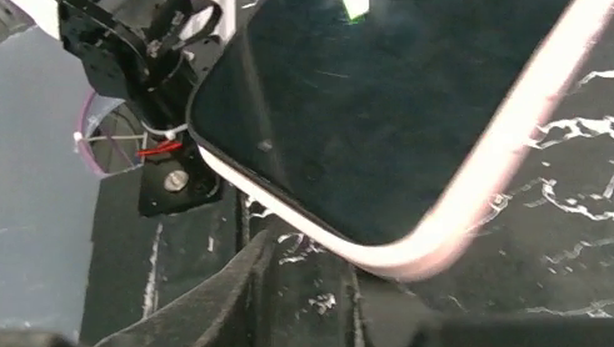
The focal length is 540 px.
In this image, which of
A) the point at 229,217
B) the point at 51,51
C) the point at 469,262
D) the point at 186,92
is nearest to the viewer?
the point at 469,262

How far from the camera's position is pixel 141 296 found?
1.266 feet

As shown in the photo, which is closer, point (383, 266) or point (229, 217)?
point (383, 266)

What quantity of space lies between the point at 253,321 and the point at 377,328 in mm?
57

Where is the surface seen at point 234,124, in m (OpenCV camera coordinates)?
(-0.016, -0.011, 0.122)

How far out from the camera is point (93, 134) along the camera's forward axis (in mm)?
515

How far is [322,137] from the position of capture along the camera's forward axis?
0.111 m

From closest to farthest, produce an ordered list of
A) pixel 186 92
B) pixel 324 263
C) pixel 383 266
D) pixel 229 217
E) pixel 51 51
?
pixel 383 266
pixel 324 263
pixel 229 217
pixel 186 92
pixel 51 51

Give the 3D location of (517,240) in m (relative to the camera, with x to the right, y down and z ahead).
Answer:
(0.126, 0.040, 0.319)

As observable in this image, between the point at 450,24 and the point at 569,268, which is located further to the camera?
the point at 569,268

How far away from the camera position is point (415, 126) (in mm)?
103

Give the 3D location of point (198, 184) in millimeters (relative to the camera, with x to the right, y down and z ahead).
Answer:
(-84, 8, 426)

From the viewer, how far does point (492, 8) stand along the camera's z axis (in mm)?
105

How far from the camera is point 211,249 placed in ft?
1.291

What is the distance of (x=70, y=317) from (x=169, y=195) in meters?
0.112

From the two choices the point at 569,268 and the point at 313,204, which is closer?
the point at 313,204

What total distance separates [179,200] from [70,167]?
139mm

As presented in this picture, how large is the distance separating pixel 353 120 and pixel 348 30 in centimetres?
2.2

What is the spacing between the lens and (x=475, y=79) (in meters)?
0.101

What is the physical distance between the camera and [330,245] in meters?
0.103

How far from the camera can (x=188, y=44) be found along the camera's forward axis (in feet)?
1.642

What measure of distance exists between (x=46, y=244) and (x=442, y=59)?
425 mm

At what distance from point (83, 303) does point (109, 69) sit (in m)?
0.170
